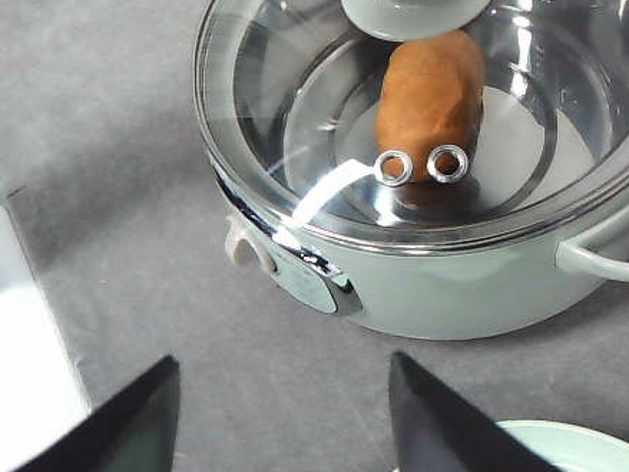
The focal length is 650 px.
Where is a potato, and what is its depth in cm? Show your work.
Pixel: (430, 108)
Edge pixels: (379, 103), (481, 108)
Span in pixels = √((481 − 379)² + (108 − 103)²) = 102 px
Physical span ≈ 5.7 cm
Distance from the camera = focal length × physical span ÷ span in pixels = 650 × 5.7 ÷ 102 = 36.3 cm
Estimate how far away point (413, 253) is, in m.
0.27
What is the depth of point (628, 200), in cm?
26.5
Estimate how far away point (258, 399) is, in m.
0.40
